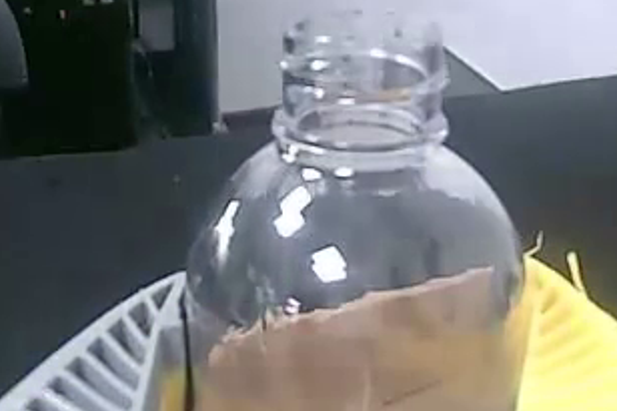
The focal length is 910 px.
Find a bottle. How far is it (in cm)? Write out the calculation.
Pixel: (357, 321)
Opposite edges: (187, 317), (521, 317)
Apparent size = 521 - 187 = 334 px
Real size ≈ 4.1 cm
Depth = focal length * real size / apparent size = 910 * 4.1 / 334 = 11.2 cm
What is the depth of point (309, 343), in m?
0.10
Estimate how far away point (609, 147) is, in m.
0.52
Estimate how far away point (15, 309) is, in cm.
37.8
